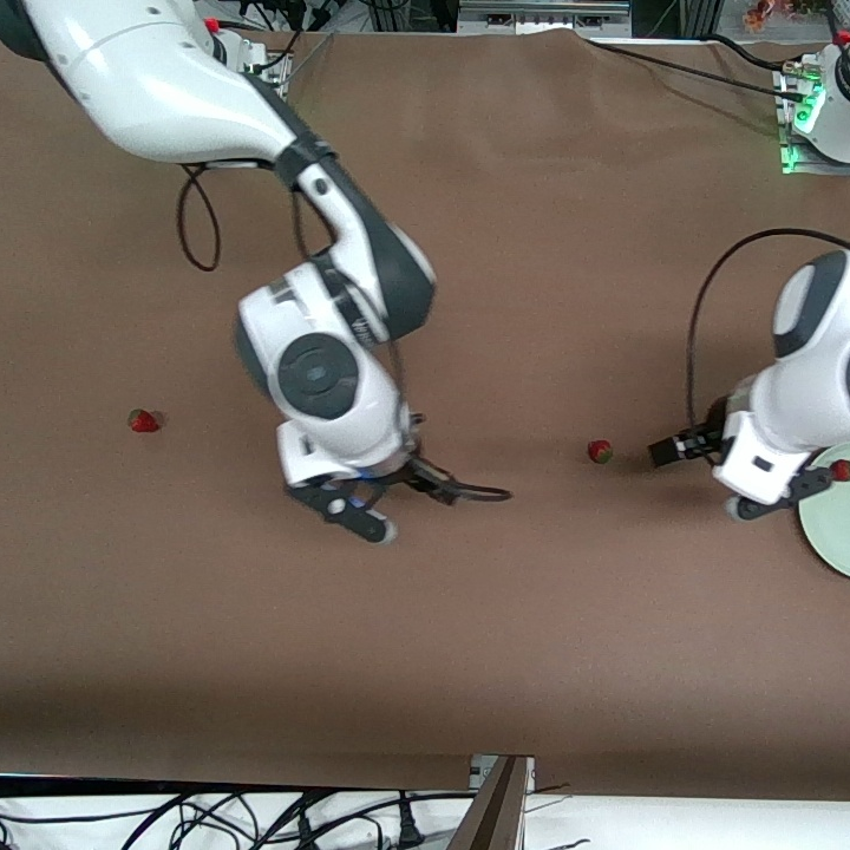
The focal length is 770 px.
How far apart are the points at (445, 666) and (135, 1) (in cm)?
78.5
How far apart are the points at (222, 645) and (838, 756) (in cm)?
80.2
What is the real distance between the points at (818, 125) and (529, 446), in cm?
70.1
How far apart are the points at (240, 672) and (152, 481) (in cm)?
29.8
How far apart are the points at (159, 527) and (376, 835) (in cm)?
49.7
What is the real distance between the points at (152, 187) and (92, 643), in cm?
70.8
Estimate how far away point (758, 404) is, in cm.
70.8
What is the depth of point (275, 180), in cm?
123.9
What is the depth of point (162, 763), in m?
0.963
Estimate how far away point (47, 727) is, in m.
0.978
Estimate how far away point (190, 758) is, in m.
0.967
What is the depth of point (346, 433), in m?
0.621
